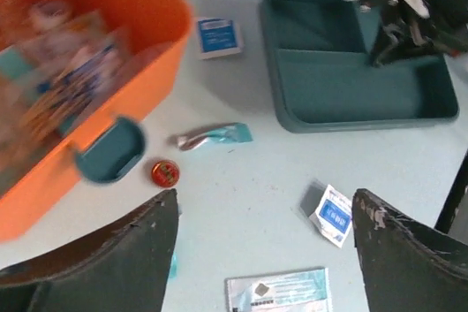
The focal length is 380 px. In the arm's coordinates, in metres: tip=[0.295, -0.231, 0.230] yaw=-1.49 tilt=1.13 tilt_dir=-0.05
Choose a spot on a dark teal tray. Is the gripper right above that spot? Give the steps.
Dark teal tray: pixel (335, 94)
Spot straight below the gripper: (202, 226)
Offset right in the picture ≈ 0.141 m
Offset up in the picture ≈ 0.144 m
Picture right, in the arm's axes = (cos(yaw), sin(yaw)) = (cos(-1.49), sin(-1.49)) = (0.081, -0.997)
Picture up, in the arm's axes = (-sin(yaw), cos(yaw)) = (0.997, 0.081)
Move = offset right × picture right + offset up × picture up = 0.141 × (0.081, -0.997) + 0.144 × (0.997, 0.081) = (0.155, -0.129) m
New position = tip + move = (0.295, -0.231) + (0.155, -0.129) = (0.450, -0.360) m
Length of the move = √(0.155² + (-0.129)²) = 0.202 m
Lined up (within 0.02 m)? 0.202 ≥ 0.02, so no
